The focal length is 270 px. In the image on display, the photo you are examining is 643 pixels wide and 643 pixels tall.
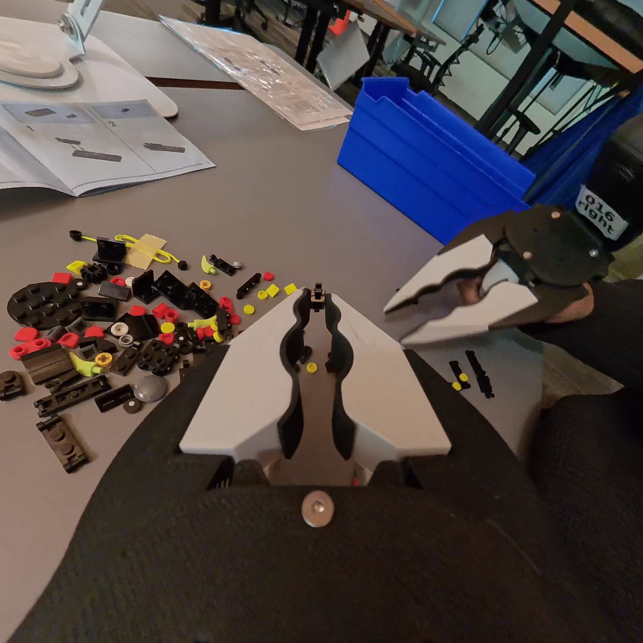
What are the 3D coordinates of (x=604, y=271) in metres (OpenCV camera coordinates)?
(0.202, -0.036, 0.194)

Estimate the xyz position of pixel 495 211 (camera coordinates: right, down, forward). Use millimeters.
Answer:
(225, -142, 352)

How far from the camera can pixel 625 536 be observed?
171 mm

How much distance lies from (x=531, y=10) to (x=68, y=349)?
187.7cm

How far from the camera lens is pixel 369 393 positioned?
0.078 metres

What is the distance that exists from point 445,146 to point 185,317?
0.354 m

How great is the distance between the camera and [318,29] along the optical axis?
248.1 cm

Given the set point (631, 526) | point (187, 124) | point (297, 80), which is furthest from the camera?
point (297, 80)

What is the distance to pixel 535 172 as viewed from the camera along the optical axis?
1449 mm

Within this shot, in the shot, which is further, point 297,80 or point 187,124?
point 297,80

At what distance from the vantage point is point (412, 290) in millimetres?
225

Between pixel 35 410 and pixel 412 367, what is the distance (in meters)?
0.177

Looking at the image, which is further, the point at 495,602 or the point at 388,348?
the point at 388,348

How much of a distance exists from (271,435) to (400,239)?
0.355m

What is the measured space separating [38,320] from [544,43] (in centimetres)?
176.3

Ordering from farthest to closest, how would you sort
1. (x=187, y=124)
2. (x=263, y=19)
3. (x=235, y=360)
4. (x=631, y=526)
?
1. (x=263, y=19)
2. (x=187, y=124)
3. (x=631, y=526)
4. (x=235, y=360)

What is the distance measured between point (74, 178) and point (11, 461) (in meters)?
0.200

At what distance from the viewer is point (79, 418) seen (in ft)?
0.456

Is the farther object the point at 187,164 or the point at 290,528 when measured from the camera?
the point at 187,164

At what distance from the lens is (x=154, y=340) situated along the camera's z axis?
16.6cm

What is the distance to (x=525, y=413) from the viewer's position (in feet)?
0.917

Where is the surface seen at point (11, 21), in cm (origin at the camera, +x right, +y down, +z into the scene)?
(-31.1, -30.2, 27.8)

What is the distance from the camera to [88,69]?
11.42 inches
